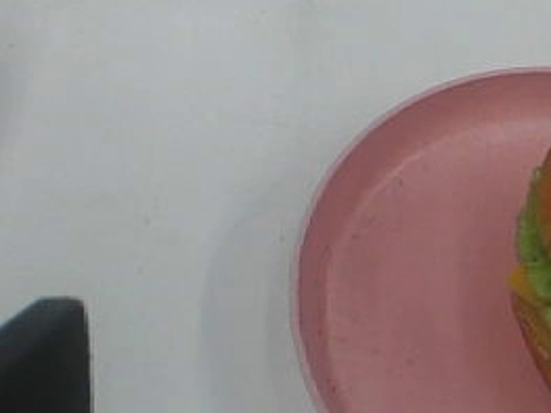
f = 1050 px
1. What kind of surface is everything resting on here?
It is a plain, pale white or light grey surface with a few small specks on it.
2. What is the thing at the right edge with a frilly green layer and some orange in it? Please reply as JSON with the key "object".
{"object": "a sandwich or burger, partly out of view"}
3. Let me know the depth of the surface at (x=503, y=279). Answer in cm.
About 40.2 cm
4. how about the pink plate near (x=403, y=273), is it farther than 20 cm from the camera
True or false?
True
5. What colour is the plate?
The plate is pink.
